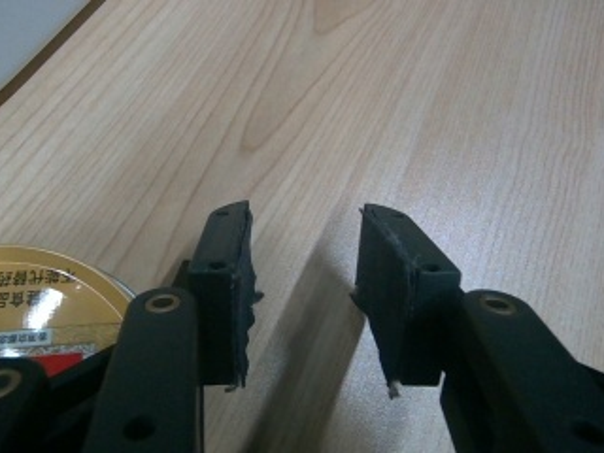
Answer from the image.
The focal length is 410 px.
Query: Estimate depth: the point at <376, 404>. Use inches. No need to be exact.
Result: 4in
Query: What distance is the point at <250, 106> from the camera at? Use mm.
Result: 132mm
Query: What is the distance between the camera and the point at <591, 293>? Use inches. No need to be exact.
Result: 5in
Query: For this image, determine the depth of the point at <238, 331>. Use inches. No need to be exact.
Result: 3in
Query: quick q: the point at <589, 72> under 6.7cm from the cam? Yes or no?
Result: no
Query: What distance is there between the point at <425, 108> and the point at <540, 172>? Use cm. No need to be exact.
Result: 4cm
